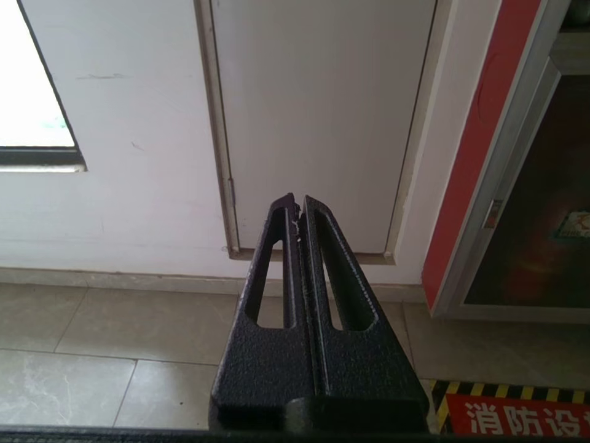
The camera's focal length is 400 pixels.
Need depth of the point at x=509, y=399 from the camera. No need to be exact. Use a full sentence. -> The distance from the camera to the point at x=509, y=399 is 1.2 meters.
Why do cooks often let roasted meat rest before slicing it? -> To help it keep its juices.
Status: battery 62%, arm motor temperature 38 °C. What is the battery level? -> The battery level is 62%.
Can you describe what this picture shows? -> A closed black two-fingered gripper points toward a white wall with a pale door or panel, with a tiled floor below, a window at the left, and a red-edged cabinet and a red floor sign with Chinese writing at the right.
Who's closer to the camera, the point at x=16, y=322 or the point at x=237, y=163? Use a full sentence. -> Comparing how far the point at x=16, y=322 and the point at x=237, y=163 are from the camera, the nearer is the point at x=237, y=163.
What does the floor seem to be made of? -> The floor seems to be made of greyish stone or ceramic tiles.
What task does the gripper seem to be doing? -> No clear task is under way; the gripper is closed, seems to be holding nothing, and faces the wall.
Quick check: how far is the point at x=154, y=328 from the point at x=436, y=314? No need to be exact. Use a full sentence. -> A string stretched from the point at x=154, y=328 to the point at x=436, y=314 would measure 0.9 meters.
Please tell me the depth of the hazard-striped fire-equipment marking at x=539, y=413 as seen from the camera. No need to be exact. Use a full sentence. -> In camera coordinates, the hazard-striped fire-equipment marking at x=539, y=413 has a depth of 1.2 meters.
